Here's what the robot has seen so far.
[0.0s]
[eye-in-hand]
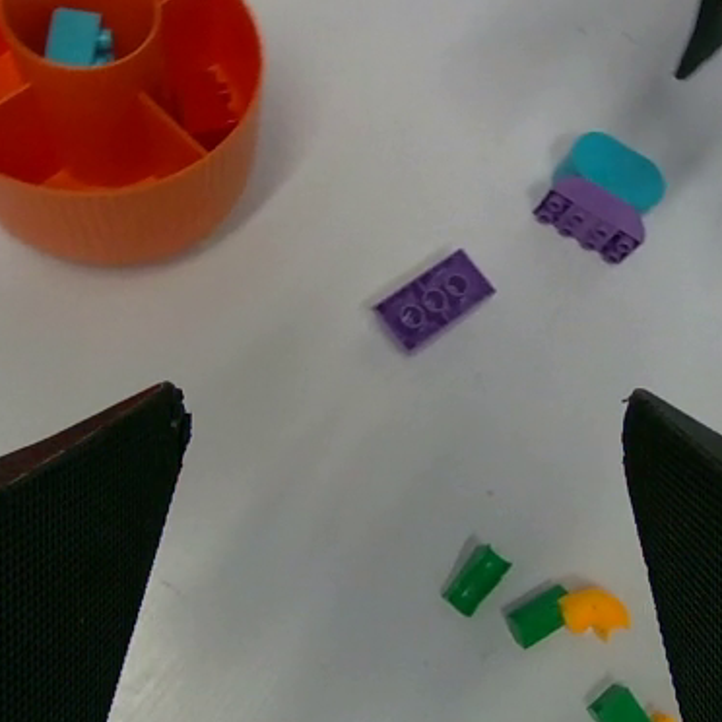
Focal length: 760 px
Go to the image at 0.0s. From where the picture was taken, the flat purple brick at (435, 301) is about 0.42 meters away.
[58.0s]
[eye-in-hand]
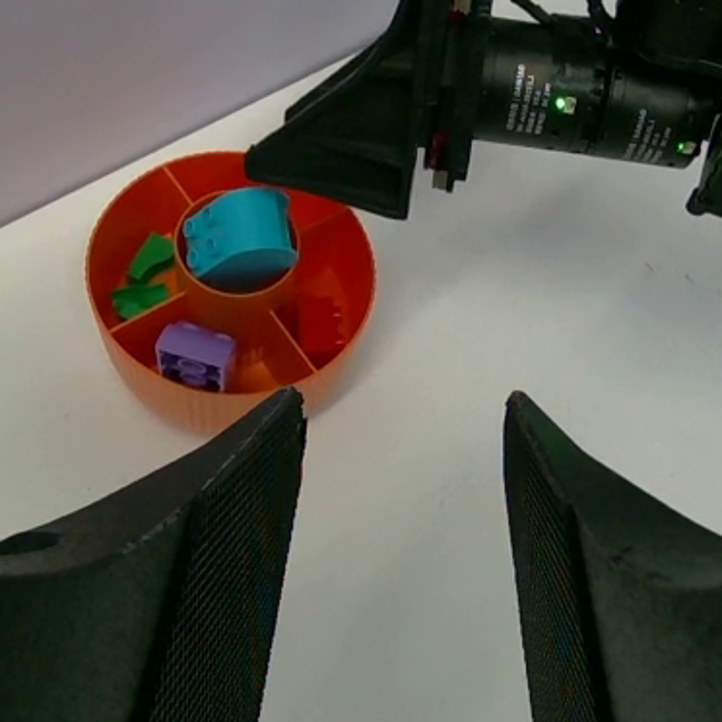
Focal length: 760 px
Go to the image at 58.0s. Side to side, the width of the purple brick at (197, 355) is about 0.03 meters.
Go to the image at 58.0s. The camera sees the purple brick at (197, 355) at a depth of 0.34 meters.
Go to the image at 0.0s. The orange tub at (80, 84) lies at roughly 0.31 meters from the camera.
